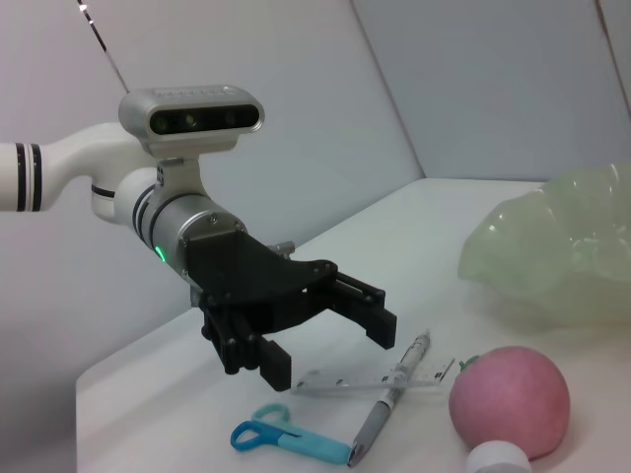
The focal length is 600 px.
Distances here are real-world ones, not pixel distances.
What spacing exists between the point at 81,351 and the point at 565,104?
693 millimetres

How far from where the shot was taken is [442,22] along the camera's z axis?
2.429ft

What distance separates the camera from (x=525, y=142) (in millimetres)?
719

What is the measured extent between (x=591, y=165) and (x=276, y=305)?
445 millimetres

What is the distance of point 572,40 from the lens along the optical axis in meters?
0.59

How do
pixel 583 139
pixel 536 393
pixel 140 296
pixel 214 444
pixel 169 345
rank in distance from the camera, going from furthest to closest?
1. pixel 140 296
2. pixel 169 345
3. pixel 583 139
4. pixel 214 444
5. pixel 536 393

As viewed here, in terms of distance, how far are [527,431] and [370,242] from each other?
486 millimetres

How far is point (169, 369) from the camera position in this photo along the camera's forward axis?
693 mm

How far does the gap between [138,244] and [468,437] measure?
0.63 metres

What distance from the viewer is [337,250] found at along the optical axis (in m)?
0.82

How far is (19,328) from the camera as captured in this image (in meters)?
0.80

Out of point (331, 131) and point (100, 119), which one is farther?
point (331, 131)

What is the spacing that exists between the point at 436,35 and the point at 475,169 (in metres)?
0.19

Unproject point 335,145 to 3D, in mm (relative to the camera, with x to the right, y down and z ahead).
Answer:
(21, -144, 928)

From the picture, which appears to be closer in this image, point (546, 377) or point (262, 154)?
point (546, 377)

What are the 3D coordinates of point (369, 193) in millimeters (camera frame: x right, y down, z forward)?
(76, -71, 960)

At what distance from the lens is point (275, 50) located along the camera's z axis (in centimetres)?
87.4

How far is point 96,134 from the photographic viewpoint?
506 mm

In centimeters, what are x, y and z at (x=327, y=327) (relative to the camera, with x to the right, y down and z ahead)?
(0.6, 9.2, 61.1)

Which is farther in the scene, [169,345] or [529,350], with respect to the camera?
[169,345]

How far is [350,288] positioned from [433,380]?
100 millimetres

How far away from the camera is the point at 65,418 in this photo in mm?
838

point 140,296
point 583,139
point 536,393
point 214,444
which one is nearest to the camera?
point 536,393
